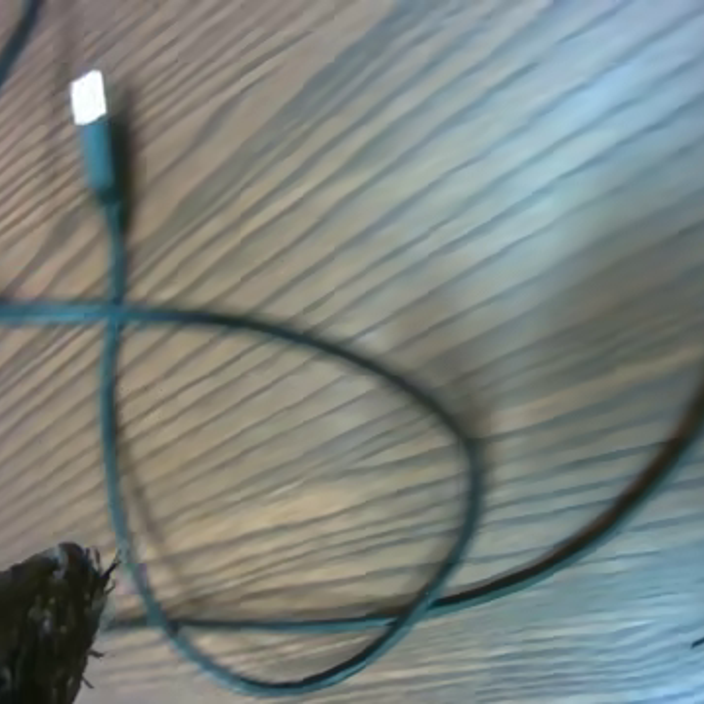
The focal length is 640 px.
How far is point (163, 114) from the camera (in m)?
0.204
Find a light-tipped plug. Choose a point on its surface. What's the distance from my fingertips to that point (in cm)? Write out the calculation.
Where the fingertips would meet: pixel (421, 582), depth ≈ 9.5 cm
Light-tipped plug: pixel (90, 102), depth ≈ 21.0 cm
Forward = object depth - fingertip depth = 21.0 - 9.5 = 11.5 cm
Right of the fingertips ≈ -11.0 cm
Down from the fingertips ≈ -11.7 cm
Straight-line distance = √(forward² + right² + down²) = √(11.5² + (-11.0)² + (-11.7)²) = 19.8 cm
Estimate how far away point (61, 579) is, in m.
0.083
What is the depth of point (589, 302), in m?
0.171
